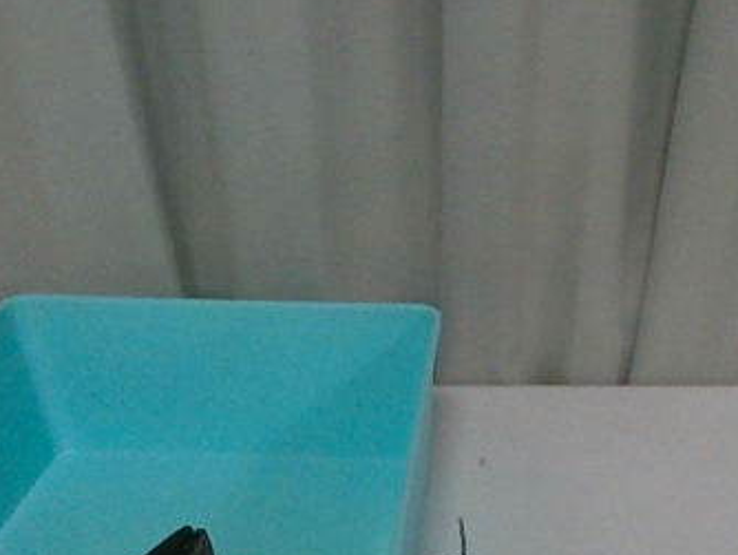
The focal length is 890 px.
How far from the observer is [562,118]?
1.581 ft

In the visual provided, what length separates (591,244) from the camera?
20.57 inches

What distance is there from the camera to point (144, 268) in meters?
0.55

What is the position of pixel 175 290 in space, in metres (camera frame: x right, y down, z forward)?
(-0.116, 0.009, 0.556)

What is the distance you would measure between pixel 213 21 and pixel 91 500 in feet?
0.88

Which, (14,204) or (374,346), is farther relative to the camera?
(14,204)

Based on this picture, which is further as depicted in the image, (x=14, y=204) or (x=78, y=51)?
(x=14, y=204)

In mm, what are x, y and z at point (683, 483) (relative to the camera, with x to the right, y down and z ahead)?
(181, 118, 484)

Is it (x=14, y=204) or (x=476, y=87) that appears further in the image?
(x=14, y=204)

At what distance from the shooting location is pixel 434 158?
0.51m

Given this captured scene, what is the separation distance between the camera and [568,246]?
0.53m

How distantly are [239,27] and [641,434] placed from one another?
1.076 feet

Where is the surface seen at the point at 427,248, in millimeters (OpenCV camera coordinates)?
(36, -17, 534)

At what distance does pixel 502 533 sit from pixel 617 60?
258mm

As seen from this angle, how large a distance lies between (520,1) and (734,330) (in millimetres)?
250

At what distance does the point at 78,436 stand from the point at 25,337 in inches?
2.76

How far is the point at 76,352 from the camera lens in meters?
0.52

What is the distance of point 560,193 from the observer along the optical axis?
507 millimetres

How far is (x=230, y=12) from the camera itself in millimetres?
467

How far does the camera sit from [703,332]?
54.4 centimetres

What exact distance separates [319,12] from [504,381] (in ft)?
0.86
